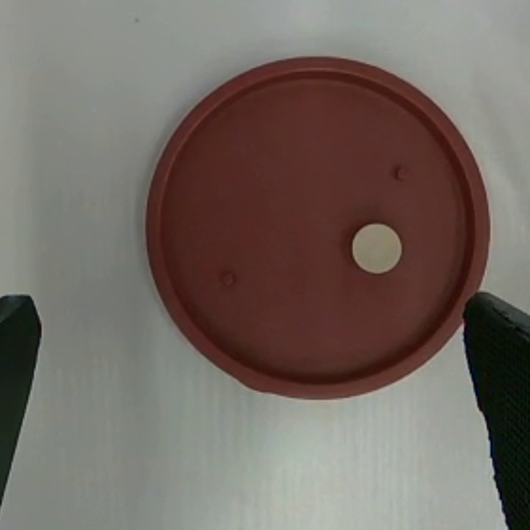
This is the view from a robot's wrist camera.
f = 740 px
| the flat dark-red lid @ 317,223 real width | 145mm. |
| the flat dark-red lid @ 317,223 depth | 319mm. |
| object width the small cream disc @ 378,249 | 21mm. |
| depth to the small cream disc @ 378,249 | 311mm. |
